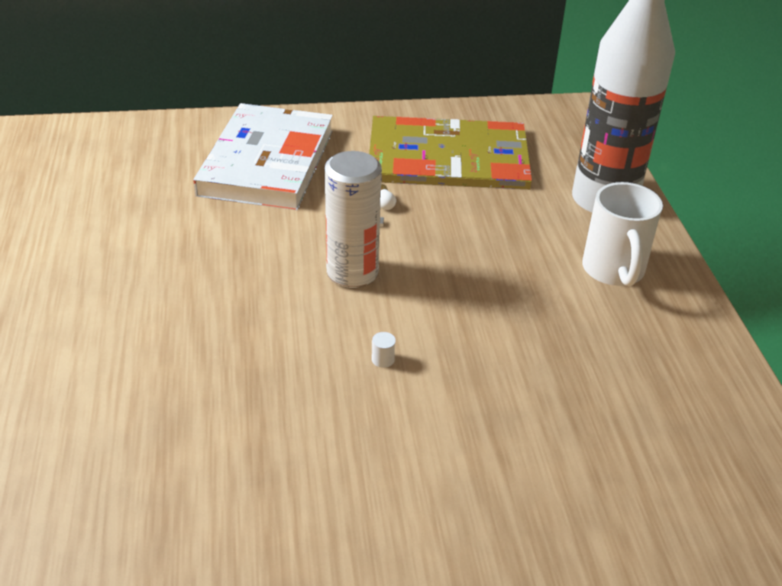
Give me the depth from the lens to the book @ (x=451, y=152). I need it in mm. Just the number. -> 1139
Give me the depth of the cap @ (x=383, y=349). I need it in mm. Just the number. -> 864
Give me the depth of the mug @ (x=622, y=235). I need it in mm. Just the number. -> 939
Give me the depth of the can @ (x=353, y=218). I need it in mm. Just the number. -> 901
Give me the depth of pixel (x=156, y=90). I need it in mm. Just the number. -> 1446
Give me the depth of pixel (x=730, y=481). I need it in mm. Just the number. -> 791
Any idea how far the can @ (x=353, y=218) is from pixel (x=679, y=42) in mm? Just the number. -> 2557
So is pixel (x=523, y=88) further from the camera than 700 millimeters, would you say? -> yep
